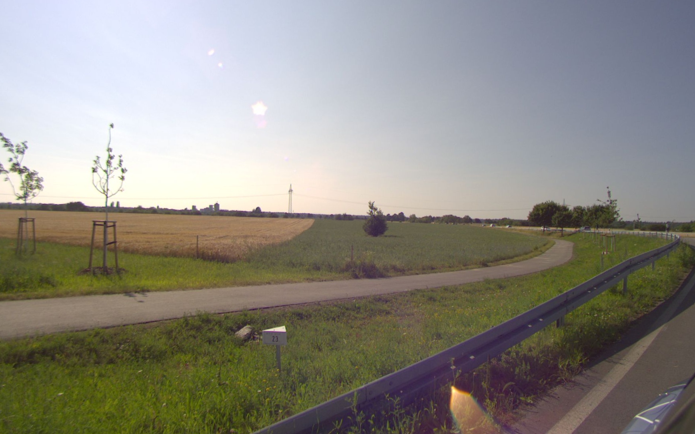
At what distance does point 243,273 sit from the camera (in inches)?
568

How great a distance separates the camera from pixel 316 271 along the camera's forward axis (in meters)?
16.5

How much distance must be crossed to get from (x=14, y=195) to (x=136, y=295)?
50.8 feet

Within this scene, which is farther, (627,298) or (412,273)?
(412,273)

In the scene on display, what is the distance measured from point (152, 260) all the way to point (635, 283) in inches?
657

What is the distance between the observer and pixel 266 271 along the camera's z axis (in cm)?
1587

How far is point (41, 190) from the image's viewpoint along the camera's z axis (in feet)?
66.1

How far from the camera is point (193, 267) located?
632 inches

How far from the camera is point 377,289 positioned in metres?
12.4

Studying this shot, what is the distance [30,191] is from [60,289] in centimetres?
1364

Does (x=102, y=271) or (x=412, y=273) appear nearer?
(x=102, y=271)

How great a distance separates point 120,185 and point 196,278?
4501mm

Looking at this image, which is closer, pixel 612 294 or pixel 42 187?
pixel 612 294

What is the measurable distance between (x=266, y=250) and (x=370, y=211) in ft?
181

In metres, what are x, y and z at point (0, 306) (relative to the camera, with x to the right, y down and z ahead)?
(-6.87, 1.70, 7.55)

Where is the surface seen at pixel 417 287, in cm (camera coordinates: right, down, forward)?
(225, 220, 1284)

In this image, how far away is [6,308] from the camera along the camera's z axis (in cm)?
743

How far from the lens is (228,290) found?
1082cm

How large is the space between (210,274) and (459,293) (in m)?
8.51

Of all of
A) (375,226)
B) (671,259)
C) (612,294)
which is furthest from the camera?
(375,226)

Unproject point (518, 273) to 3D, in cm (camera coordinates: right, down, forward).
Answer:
(893, 286, 2114)

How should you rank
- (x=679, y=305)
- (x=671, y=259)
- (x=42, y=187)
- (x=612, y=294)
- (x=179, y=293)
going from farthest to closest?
(x=42, y=187)
(x=671, y=259)
(x=179, y=293)
(x=612, y=294)
(x=679, y=305)

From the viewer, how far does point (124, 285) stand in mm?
10648
